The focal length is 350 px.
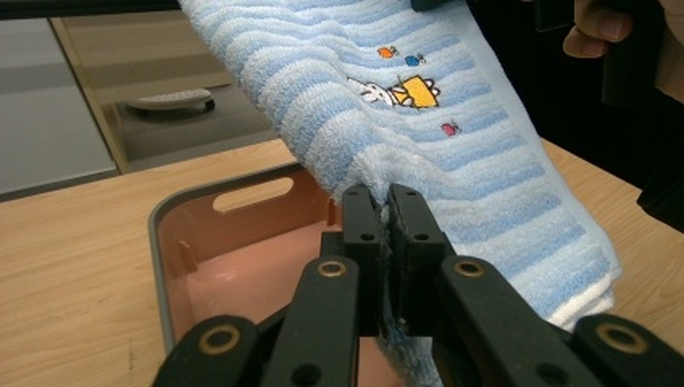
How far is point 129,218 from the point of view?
1.357 ft

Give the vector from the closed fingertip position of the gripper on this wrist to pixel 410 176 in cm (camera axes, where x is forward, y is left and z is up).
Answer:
(2.3, -1.7, 1.4)

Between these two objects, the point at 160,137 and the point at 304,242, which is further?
the point at 160,137

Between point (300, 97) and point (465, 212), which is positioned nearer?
point (300, 97)

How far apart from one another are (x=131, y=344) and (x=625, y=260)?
51.2 centimetres

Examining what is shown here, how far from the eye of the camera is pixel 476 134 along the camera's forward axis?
0.577ft

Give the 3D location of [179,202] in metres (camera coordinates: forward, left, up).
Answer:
(0.319, 0.148, -0.008)

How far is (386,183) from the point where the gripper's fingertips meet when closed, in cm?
1.3

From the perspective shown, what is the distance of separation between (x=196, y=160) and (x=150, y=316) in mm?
258

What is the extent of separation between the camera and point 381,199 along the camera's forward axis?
0.373 feet

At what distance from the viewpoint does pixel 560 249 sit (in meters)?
0.16

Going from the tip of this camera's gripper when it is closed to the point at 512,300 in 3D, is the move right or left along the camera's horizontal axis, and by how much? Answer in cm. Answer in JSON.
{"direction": "right", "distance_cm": 2.0}

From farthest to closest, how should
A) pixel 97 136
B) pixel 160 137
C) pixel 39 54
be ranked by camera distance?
pixel 160 137 > pixel 97 136 > pixel 39 54

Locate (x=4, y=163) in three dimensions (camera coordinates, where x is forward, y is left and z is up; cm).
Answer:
(113.0, 109.9, 9.8)

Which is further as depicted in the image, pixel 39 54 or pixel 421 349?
pixel 39 54

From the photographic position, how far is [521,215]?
0.531 feet

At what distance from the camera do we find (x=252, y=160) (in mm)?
520

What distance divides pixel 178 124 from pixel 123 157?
385 mm

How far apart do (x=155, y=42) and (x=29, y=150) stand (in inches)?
21.55

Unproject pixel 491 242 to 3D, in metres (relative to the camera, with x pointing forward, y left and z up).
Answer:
(0.149, -0.063, -0.021)

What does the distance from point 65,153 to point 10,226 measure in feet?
3.37

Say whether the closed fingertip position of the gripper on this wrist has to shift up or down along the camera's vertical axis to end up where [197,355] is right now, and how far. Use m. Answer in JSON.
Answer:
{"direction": "down", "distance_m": 0.017}

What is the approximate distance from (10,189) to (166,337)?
1408mm

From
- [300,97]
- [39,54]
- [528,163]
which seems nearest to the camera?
[300,97]

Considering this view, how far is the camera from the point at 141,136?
1.65m

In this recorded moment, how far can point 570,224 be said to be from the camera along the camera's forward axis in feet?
0.54

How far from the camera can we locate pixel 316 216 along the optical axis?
408mm
